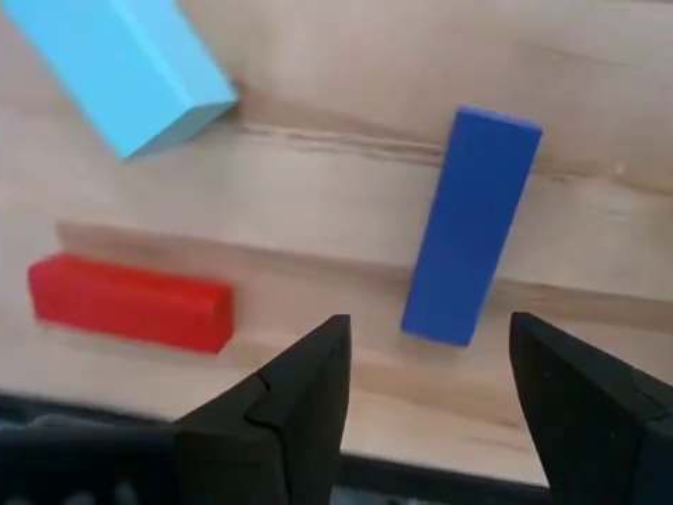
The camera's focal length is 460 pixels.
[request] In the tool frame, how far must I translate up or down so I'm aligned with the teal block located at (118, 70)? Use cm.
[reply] Shift 5.9 cm up.
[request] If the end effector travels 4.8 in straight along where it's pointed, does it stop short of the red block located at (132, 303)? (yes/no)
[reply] No
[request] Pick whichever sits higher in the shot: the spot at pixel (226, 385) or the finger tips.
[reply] In the shot, the finger tips appear higher than the spot at pixel (226, 385).
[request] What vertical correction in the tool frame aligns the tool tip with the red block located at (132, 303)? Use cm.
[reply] Shift 2.2 cm down.
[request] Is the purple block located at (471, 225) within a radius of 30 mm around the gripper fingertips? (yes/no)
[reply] No
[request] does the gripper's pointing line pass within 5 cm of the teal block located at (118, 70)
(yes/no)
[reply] No
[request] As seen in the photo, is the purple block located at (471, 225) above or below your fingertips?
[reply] The purple block located at (471, 225) appears above the fingertips in the photo.
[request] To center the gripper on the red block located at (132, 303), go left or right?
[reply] For the red block located at (132, 303), it's left.
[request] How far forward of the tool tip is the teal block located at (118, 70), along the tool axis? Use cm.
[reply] 3.5 cm.
